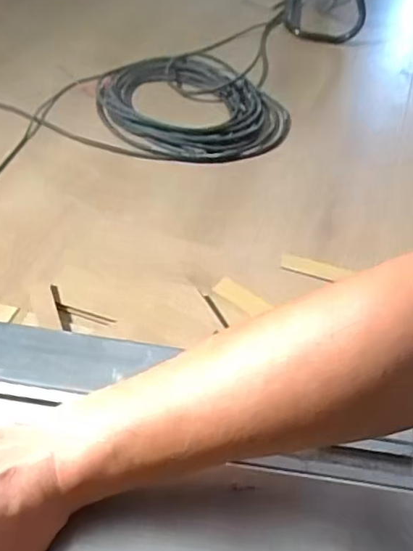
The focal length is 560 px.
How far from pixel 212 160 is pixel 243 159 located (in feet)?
0.230

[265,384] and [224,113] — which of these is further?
[224,113]

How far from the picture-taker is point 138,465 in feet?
1.042

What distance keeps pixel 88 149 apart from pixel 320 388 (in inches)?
38.74

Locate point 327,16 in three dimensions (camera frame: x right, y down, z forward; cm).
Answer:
(37.3, -79.6, 176.6)

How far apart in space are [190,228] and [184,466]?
0.696 meters

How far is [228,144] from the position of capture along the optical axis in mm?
1208

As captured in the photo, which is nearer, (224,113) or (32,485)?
(32,485)

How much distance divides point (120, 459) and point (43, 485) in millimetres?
48

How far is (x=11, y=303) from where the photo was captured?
0.855m

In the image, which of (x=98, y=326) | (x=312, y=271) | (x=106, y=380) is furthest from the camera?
(x=312, y=271)

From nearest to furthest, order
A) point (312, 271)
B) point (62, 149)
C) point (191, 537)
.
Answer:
1. point (191, 537)
2. point (312, 271)
3. point (62, 149)

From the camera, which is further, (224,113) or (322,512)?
(224,113)

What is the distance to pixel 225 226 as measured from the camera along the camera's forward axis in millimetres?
1011

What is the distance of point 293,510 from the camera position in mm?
384

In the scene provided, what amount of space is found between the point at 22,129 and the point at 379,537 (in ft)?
3.559

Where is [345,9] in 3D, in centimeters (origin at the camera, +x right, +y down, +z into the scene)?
(41.9, -80.2, 173.8)

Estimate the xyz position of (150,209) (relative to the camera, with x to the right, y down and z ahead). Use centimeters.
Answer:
(-10.1, -11.7, 100.5)

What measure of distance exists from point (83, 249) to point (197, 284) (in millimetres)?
202

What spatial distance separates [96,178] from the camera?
3.640 ft

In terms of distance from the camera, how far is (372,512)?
0.384 metres

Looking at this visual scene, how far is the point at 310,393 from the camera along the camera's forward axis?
0.959 feet

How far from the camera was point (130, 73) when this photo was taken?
1394 millimetres
